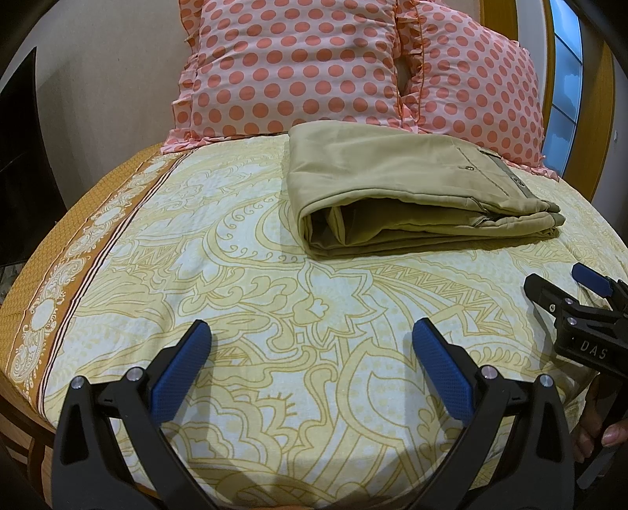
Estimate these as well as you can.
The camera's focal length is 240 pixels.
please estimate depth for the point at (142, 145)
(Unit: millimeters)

487

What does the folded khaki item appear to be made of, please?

It appears to be made of fabric.

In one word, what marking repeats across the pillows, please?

Dots

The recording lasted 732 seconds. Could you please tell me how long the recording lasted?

The recording lasted 732 seconds.

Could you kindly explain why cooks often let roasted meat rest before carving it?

Resting helps the meat keep more of its juices when it is carved.

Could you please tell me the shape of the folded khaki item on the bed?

Roughly rectangular

